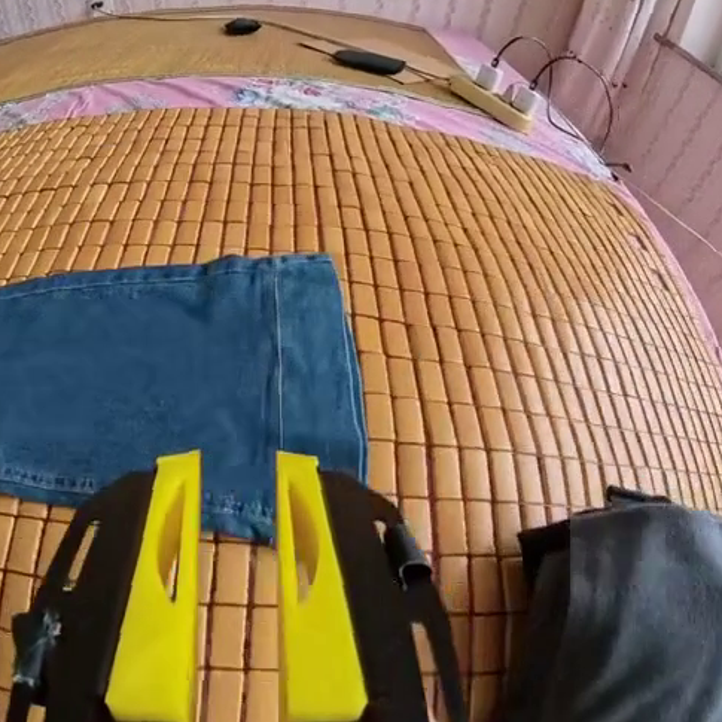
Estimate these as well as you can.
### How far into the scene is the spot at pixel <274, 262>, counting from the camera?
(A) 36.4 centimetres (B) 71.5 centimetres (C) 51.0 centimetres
A

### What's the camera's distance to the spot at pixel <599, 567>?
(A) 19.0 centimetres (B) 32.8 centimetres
A

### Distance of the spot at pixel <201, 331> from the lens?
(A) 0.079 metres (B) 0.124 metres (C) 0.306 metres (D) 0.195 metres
C

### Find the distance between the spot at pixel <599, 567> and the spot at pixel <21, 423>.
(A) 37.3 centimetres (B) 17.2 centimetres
A

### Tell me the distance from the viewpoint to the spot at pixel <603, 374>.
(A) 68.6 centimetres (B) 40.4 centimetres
B

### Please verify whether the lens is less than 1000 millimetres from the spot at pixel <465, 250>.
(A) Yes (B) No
A

